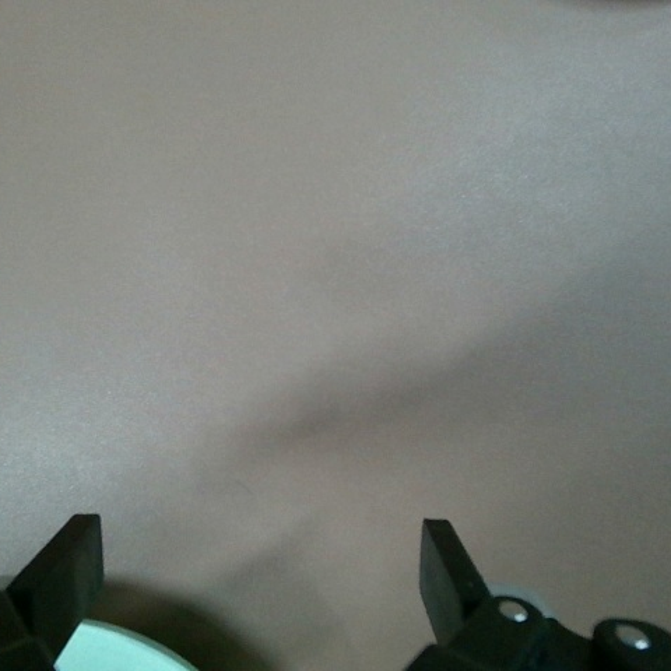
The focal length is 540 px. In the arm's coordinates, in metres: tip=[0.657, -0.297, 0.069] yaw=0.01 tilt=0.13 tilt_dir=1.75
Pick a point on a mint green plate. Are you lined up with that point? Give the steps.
Mint green plate: pixel (101, 646)
Where the gripper would land: (277, 490)
Gap right in the image ≈ -0.078 m
Gap up in the image ≈ -0.066 m
Image right, in the arm's axes = (cos(yaw), sin(yaw)) = (cos(0.01), sin(0.01)) = (1.000, 0.010)
Image up, in the arm's axes = (-sin(yaw), cos(yaw)) = (-0.010, 1.000)
Move = gap right · image right + gap up · image up = -0.078 · (1.000, 0.010) + (-0.066) · (-0.010, 1.000) = (-0.077, -0.067) m
Target = tip + move = (0.657, -0.297) + (-0.077, -0.067) = (0.580, -0.364) m
Length of the move = √((-0.077)² + (-0.067)²) = 0.102 m
Lined up (within 0.02 m)? 0.102 ≥ 0.02, so no
